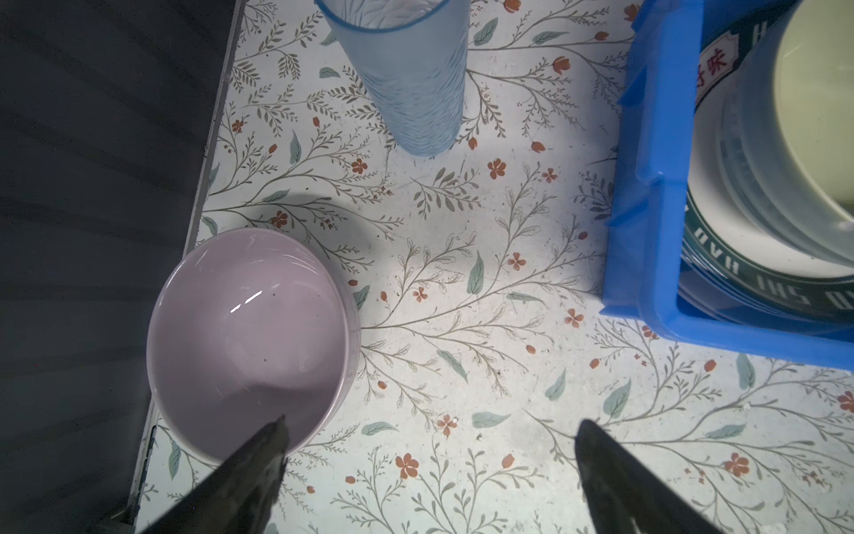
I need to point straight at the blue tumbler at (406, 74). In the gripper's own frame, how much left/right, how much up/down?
0.009 m left and 0.103 m up.
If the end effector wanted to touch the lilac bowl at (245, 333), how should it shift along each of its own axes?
0.168 m left, 0.090 m down and 0.166 m forward.
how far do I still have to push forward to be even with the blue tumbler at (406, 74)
~0.131 m.
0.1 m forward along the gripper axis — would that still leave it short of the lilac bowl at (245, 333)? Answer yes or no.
Yes.
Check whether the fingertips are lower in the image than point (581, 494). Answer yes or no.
No.
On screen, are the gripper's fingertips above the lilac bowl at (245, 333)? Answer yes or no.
No.
